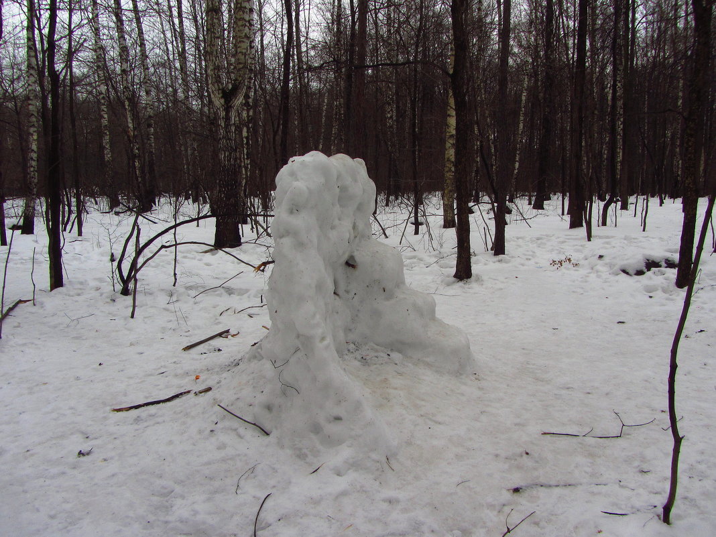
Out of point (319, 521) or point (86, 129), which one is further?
point (86, 129)

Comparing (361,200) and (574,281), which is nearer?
(361,200)

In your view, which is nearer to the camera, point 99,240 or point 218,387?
point 218,387

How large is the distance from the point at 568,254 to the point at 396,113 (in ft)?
41.6

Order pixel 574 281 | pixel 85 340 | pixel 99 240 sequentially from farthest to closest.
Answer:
pixel 99 240 > pixel 574 281 > pixel 85 340

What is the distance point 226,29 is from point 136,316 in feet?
43.1

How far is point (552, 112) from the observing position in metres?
16.0

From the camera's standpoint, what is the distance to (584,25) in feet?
30.2

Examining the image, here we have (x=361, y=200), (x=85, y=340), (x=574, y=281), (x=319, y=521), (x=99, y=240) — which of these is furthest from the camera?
(x=99, y=240)

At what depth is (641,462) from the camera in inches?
99.6

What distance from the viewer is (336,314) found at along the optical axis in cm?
328

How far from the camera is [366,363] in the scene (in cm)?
335

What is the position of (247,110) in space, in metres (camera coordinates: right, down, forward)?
(-3.08, -4.42, 11.82)

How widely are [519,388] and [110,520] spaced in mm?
2945

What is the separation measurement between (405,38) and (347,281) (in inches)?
586

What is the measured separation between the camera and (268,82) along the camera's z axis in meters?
16.0

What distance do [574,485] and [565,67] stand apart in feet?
36.8

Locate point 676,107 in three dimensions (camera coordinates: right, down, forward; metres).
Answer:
(13.17, -6.66, 17.53)

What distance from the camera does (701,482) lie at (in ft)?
7.57

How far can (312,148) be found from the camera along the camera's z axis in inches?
666

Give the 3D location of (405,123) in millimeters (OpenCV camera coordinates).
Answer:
(2308, -7072, 20688)

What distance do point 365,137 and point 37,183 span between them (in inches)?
429

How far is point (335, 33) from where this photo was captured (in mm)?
14594
